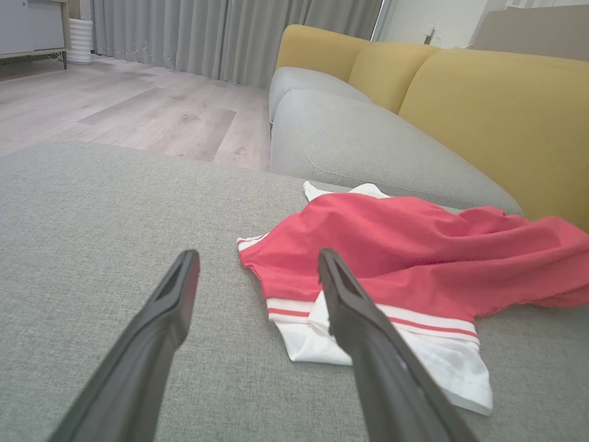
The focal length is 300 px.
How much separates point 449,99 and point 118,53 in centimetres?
354.0

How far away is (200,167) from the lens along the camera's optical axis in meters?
0.414

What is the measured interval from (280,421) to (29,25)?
277.3 centimetres

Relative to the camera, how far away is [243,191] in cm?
36.2

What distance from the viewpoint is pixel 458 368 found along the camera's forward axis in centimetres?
20.3

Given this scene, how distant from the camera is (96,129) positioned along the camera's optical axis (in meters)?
1.356

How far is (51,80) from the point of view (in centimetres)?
188.2

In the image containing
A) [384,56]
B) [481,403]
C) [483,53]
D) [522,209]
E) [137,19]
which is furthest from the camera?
[137,19]

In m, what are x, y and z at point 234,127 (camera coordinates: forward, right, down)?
(1.899, -0.382, -0.597)

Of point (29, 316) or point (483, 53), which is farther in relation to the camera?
point (483, 53)

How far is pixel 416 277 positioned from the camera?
0.822 feet

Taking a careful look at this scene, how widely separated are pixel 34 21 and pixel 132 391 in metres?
2.837

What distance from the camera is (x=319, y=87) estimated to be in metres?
1.642

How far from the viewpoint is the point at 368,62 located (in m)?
2.236

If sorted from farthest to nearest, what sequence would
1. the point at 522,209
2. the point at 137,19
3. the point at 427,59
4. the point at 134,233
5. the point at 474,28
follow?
the point at 137,19 > the point at 474,28 > the point at 427,59 > the point at 522,209 > the point at 134,233

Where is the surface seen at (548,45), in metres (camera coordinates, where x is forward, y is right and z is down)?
(1.222, 0.959, -0.664)

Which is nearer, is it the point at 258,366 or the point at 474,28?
the point at 258,366

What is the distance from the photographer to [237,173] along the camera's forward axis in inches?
16.52

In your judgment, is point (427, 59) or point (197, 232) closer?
point (197, 232)

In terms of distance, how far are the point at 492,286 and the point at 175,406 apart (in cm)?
25.9

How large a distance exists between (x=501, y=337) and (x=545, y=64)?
969 millimetres

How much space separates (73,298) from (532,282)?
1.170ft

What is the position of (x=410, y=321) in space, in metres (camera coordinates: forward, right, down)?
(0.226, 0.084, 0.074)
